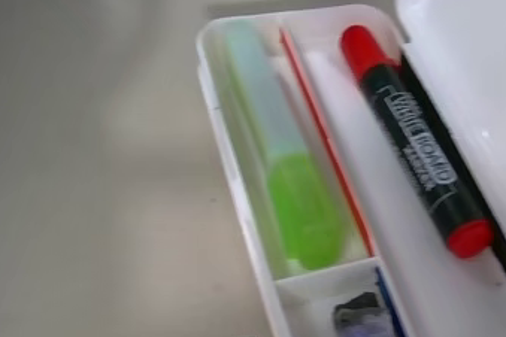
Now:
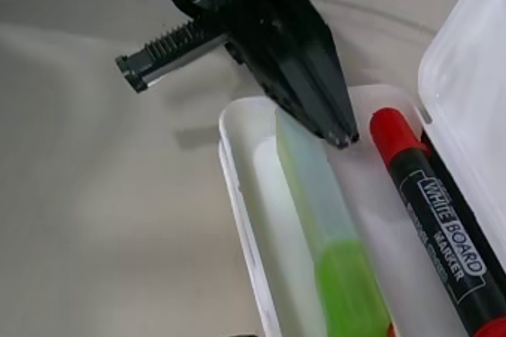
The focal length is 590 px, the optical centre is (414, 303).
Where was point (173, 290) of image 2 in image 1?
[154, 203]
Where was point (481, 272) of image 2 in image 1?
[450, 180]
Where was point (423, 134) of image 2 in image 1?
[399, 53]
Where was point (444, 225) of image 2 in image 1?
[412, 138]
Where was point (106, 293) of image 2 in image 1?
[88, 206]
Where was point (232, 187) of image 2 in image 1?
[209, 102]
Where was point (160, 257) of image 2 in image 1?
[140, 172]
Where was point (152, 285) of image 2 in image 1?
[134, 199]
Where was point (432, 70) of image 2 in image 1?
out of view
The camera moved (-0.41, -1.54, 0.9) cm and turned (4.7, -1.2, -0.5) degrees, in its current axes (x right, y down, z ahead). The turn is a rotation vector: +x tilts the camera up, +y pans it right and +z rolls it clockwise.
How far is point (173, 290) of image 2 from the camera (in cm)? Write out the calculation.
Same point in image 1: (154, 203)
Lens distortion: small
Without the rotation = (154, 203) rotated by (-4.7, 1.2, 0.5) degrees = (172, 251)
Shift in y = 251 - 290 = -39 px
Pixels from centre = 251 - 303 = -52 px
Depth = (focal length · move down - pixels from centre · move ahead) / shift = (590 · (-1.54) - (-52) · 0.9) / (-39) = (-908.6 - (-46.8)) / (-39) = -861.8 / (-39) = 22.1 cm
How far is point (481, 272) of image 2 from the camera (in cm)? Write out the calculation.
Same point in image 1: (450, 180)
Lens distortion: small
Without the rotation = (450, 180) rotated by (-4.7, 1.2, 0.5) degrees = (463, 230)
Shift in y = 230 - 272 = -42 px
Pixels from centre = 230 - 303 = -73 px
Depth = (focal length · move down - pixels from centre · move ahead) / shift = (590 · (-1.54) - (-73) · 0.9) / (-42) = (-908.6 - (-65.7)) / (-42) = -842.9 / (-42) = 20.1 cm
